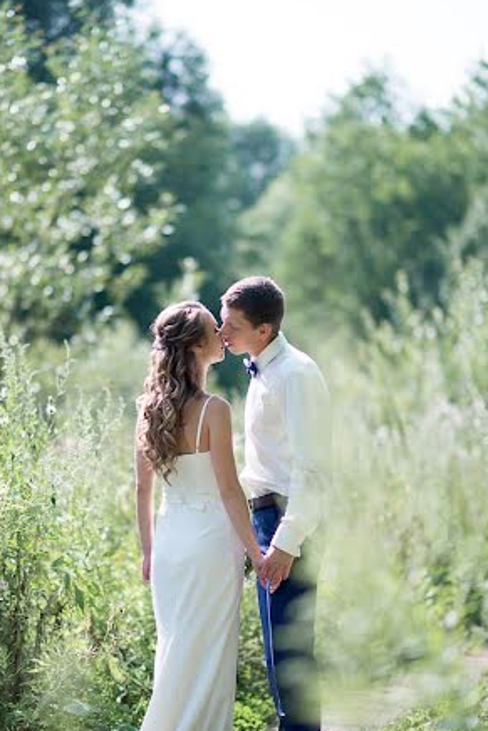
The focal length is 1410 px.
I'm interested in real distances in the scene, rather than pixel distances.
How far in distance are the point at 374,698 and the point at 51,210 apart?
31.6 feet

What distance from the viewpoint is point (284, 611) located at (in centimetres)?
526

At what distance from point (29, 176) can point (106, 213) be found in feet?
2.78

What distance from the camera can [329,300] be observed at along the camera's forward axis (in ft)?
143

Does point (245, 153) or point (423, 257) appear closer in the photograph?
point (423, 257)

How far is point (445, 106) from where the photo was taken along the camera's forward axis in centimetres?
4462

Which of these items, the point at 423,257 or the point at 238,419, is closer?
the point at 238,419

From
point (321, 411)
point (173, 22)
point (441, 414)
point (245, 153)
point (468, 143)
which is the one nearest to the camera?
point (321, 411)

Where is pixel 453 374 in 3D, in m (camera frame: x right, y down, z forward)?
(2.28, 0.10, 15.42)

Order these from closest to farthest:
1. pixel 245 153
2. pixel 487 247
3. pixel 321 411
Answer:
1. pixel 321 411
2. pixel 487 247
3. pixel 245 153

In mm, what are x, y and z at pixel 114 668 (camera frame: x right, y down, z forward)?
(-591, 1385, 6433)

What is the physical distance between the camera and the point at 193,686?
5379mm

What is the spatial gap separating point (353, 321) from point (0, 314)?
28.5m

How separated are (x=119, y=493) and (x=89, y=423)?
5.88 ft

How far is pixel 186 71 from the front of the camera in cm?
3122

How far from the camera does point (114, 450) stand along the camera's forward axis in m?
9.28

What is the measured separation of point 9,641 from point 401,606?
3353 millimetres

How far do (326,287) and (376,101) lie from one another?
727 cm

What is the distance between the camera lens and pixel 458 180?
4140 cm

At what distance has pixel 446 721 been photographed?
3.47 metres

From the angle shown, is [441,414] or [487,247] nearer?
[441,414]

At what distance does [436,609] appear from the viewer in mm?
8834

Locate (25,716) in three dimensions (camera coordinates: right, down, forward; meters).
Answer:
(-0.86, 1.39, 5.56)
